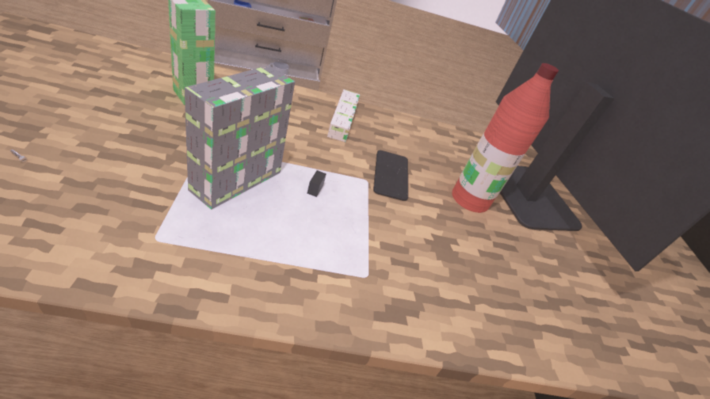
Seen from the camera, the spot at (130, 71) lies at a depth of 907 mm.
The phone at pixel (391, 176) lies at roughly 852 mm from the camera.
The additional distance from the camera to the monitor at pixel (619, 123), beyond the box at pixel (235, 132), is 129 mm.
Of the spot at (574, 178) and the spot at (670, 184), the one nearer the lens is the spot at (670, 184).
